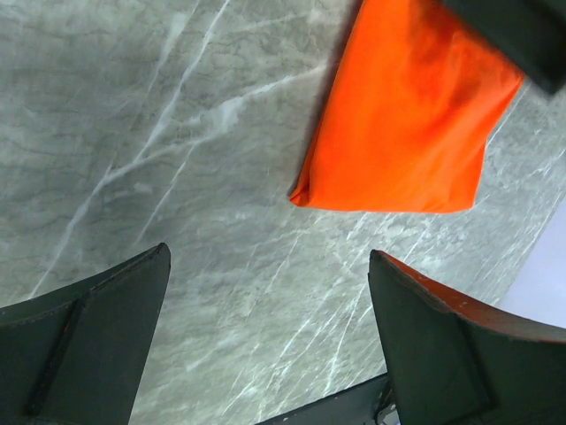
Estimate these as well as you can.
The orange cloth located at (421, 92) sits 149 mm from the gripper's fingertips.
